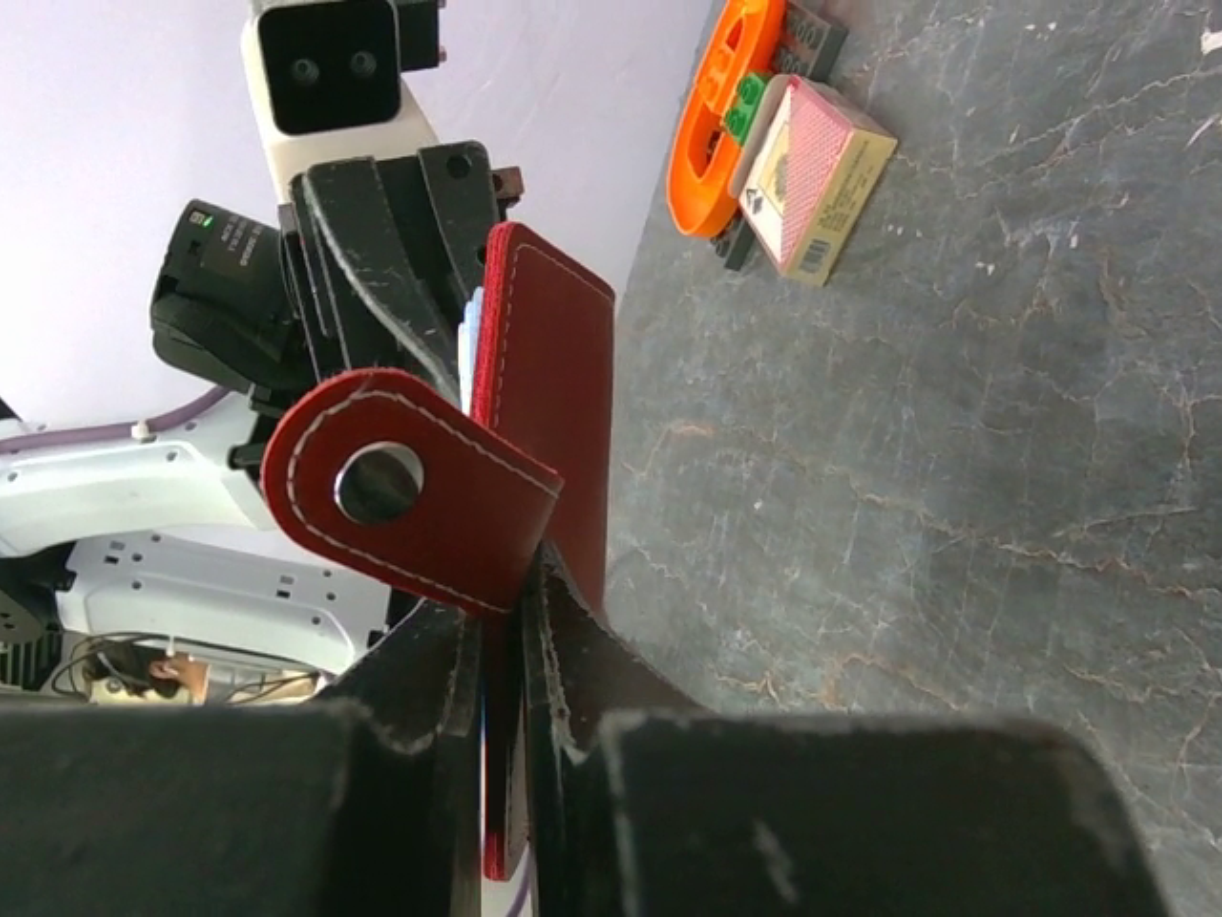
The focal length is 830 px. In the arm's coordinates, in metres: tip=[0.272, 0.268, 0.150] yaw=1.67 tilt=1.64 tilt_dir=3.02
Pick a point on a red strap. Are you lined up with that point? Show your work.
Red strap: at (455, 553)
Where the gripper would land if lowered vertically: (1157, 693)
Gap right in the image ≈ 0.033 m (as if seen from straight overhead; perspective puts the point's pixel left of the landing spot)
Gap up in the image ≈ -0.036 m (as if seen from straight overhead; perspective puts the point's pixel above the landing spot)
Image right, in the arm's axes = (cos(yaw), sin(yaw)) = (cos(1.67), sin(1.67)) = (-0.099, 0.995)
Image up, in the arm's axes = (-sin(yaw), cos(yaw)) = (-0.995, -0.099)
Move = gap right × image right + gap up × image up = 0.033 × (-0.099, 0.995) + (-0.036) × (-0.995, -0.099) = (0.033, 0.036) m
Target = tip + move = (0.272, 0.268) + (0.033, 0.036) = (0.305, 0.304) m
Distance to move = √(0.033² + 0.036²) = 0.049 m
Lined up (within 0.02 m)? 0.049 ≥ 0.02, so no
